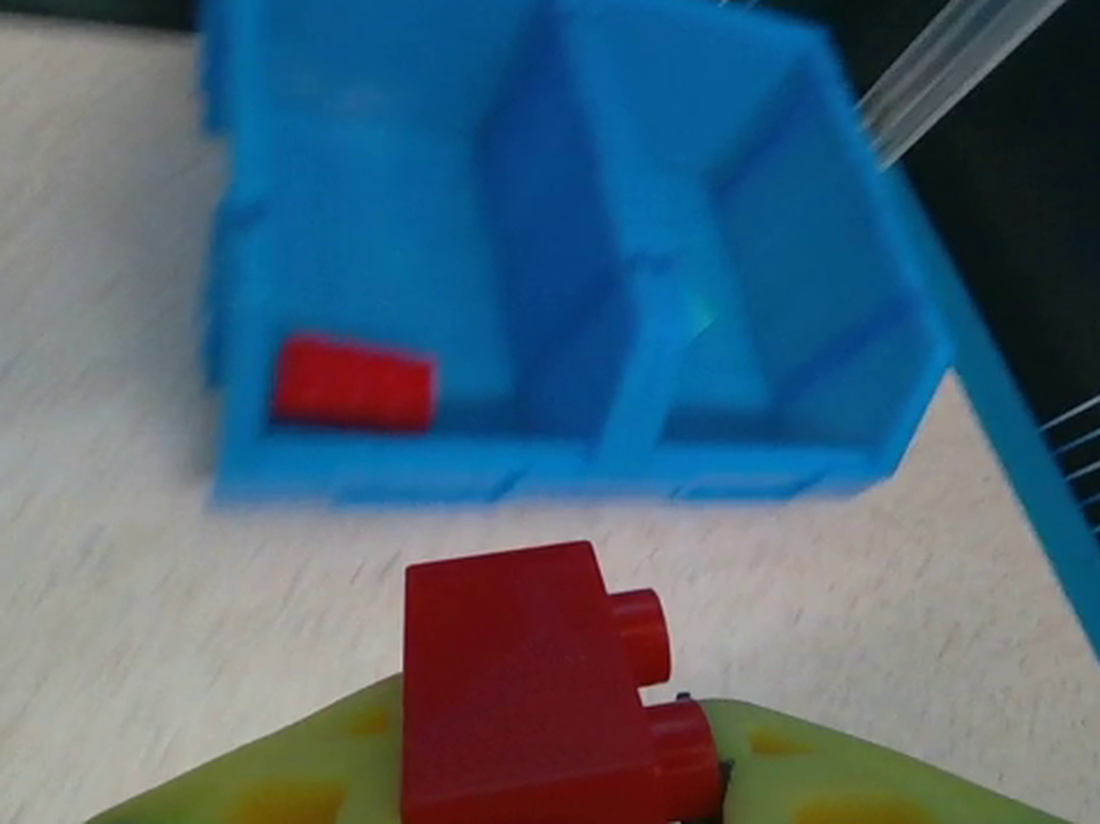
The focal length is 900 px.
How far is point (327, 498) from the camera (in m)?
0.365
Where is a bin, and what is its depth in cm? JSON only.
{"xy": [521, 472], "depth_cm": 34.6}
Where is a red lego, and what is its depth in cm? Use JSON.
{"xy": [521, 746], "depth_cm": 6.9}
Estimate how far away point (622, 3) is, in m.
0.423
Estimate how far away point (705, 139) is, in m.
0.512
